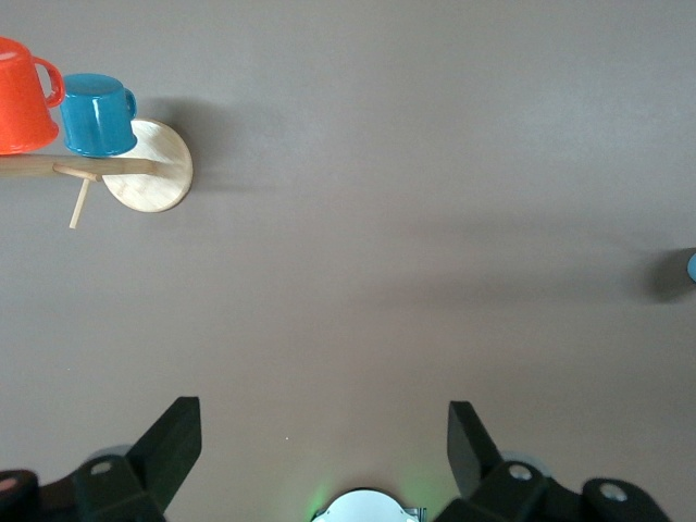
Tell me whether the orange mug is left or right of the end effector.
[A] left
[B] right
[A]
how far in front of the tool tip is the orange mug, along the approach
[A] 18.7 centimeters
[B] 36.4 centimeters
[A]
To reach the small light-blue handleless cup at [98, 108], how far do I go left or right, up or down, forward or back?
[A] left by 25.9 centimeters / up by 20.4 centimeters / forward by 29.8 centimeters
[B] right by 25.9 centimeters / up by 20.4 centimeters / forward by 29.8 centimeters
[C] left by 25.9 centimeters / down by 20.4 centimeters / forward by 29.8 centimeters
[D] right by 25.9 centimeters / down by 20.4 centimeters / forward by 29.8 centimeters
[A]
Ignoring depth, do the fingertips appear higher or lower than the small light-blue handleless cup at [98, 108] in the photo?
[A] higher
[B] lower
[B]
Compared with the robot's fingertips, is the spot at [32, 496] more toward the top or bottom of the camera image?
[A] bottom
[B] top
[A]
